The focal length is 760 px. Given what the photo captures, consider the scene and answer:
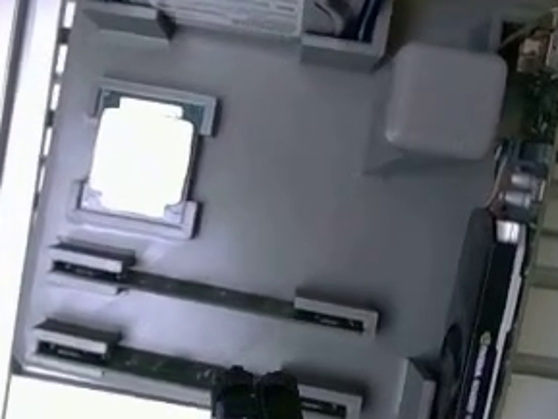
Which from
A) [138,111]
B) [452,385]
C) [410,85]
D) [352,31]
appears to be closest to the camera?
[410,85]

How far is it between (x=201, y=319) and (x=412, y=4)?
0.169 meters

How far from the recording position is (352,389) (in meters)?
0.341

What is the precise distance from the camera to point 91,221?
34.0 centimetres

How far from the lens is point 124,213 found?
1.100 ft

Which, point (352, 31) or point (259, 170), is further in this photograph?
point (259, 170)

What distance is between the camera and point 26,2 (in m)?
0.359

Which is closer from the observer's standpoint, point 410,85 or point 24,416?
point 410,85

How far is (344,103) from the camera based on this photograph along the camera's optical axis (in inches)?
13.49

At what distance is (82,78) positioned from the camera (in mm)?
344

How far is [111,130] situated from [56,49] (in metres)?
0.059

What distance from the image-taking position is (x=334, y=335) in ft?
1.118

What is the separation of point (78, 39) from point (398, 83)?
7.51 inches

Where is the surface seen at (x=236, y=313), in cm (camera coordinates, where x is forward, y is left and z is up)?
(34.2, 2.0, -4.7)

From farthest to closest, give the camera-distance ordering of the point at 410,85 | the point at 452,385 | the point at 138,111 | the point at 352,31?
the point at 138,111
the point at 352,31
the point at 452,385
the point at 410,85

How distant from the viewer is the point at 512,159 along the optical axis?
0.285 m

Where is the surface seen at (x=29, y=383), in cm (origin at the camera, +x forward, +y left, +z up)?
(35.2, 11.8, -8.3)

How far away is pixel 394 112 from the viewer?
0.208m

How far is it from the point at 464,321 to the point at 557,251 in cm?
8.9

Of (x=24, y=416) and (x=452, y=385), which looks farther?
(x=24, y=416)

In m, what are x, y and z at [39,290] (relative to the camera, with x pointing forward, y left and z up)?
(0.344, 0.111, -0.038)

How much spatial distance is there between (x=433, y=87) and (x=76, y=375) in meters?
0.231

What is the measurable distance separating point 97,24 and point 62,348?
145 mm
